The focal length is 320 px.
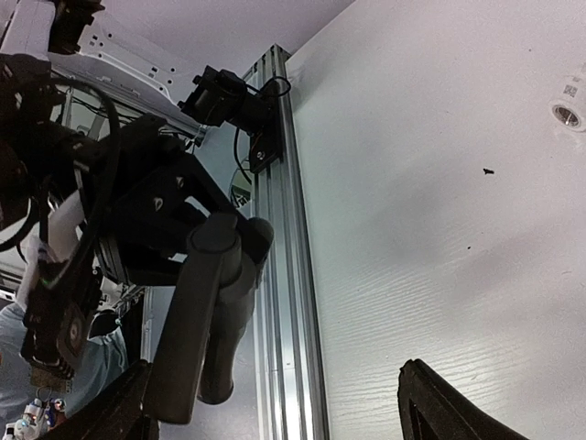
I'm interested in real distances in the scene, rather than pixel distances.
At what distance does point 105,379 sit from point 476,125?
1159 mm

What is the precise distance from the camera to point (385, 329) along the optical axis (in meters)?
0.270

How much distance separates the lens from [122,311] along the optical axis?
1.032 metres

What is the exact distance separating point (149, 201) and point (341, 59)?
1.373 feet

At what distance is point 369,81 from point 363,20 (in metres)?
0.151

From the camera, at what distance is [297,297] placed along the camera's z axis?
0.357 meters

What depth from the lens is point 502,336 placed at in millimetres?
189

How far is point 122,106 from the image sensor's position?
2.126ft

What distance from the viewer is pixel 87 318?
133 millimetres

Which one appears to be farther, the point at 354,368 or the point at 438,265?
the point at 354,368

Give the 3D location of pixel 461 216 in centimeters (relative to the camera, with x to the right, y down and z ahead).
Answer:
(15.3, -0.3, 24.7)

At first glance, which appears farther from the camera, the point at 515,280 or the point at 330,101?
the point at 330,101

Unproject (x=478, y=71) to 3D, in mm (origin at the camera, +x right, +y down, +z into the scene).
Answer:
(201, -155, 263)

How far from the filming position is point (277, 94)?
520mm

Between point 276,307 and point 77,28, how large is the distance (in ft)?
1.526

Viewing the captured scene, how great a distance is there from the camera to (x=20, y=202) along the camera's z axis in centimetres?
14.8

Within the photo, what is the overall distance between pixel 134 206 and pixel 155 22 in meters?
0.569

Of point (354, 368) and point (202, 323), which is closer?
point (202, 323)

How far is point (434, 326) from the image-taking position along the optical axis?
0.235 m

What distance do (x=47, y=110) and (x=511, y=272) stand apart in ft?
1.236

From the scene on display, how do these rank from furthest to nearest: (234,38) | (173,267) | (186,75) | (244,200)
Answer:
(234,38) → (244,200) → (186,75) → (173,267)

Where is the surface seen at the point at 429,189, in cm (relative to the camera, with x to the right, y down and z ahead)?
(13.7, -3.0, 27.9)

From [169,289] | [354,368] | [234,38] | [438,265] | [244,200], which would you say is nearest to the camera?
[438,265]
